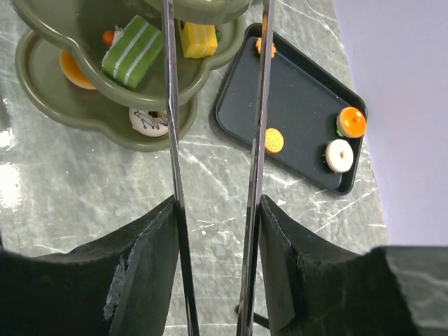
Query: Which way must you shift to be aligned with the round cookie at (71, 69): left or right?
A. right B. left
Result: B
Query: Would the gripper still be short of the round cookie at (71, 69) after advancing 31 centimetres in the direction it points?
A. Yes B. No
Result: B
